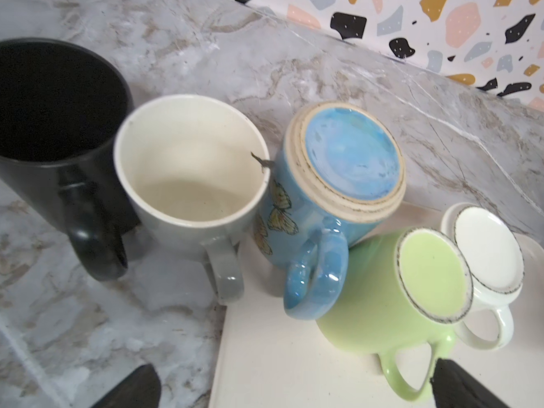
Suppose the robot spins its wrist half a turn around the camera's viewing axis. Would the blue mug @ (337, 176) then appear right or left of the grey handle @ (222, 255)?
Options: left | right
left
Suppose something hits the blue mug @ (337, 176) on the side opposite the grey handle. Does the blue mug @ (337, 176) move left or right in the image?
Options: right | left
left
